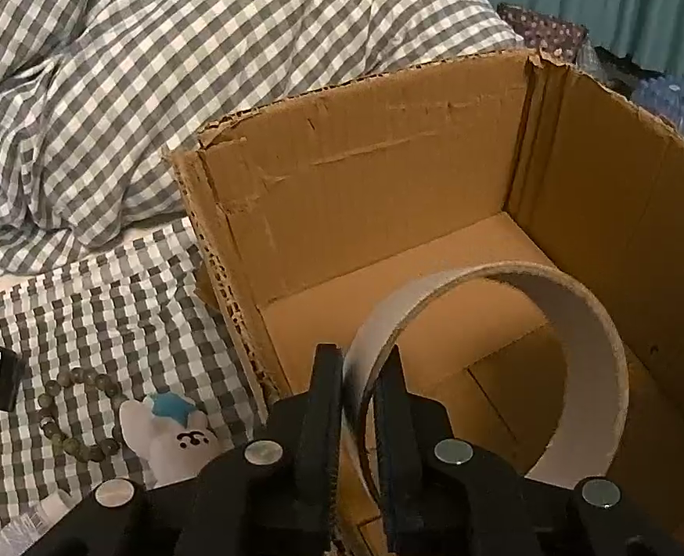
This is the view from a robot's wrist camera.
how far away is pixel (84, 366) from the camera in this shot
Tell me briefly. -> Looking through the camera, pixel (84, 366) is about 31.6 centimeters away.
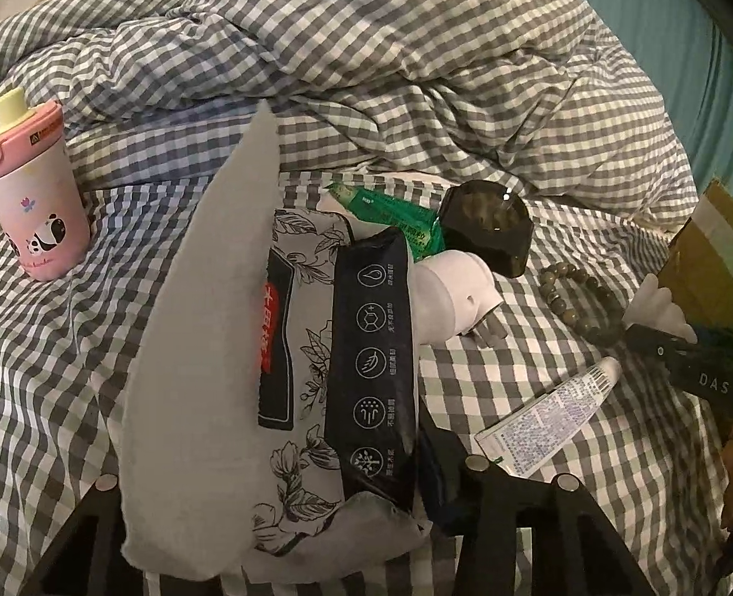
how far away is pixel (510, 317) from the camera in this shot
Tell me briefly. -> Looking through the camera, pixel (510, 317) is about 19.3 centimeters away.
